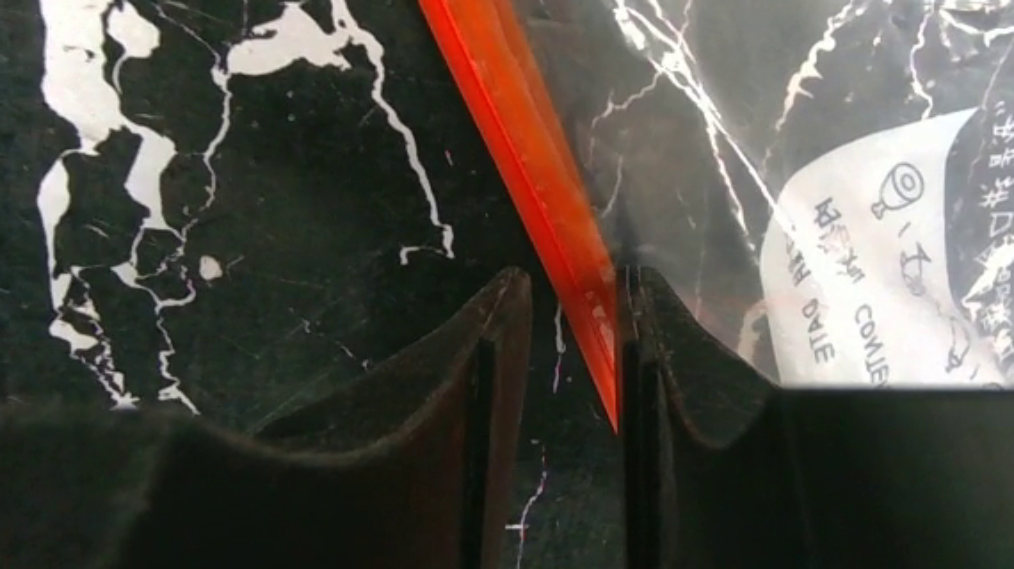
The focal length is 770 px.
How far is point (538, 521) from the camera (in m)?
0.178
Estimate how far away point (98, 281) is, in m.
0.137
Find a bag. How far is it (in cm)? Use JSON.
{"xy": [897, 25], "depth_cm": 14.5}
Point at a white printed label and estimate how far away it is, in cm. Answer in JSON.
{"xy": [870, 326], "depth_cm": 17.2}
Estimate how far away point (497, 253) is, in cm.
14.9
